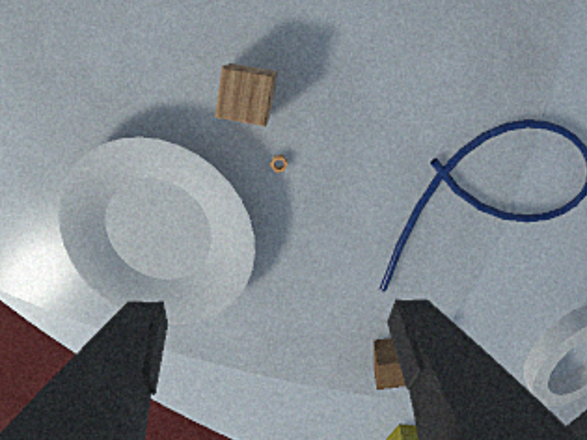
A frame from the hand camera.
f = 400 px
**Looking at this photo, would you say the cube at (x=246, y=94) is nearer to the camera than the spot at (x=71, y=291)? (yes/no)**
yes

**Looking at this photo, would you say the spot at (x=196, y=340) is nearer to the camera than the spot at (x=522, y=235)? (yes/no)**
no

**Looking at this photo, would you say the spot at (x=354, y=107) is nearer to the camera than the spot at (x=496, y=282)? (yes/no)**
yes

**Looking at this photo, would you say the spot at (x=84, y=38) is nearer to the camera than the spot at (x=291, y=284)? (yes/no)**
yes

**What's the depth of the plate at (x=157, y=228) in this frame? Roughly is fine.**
It's 11 inches away.

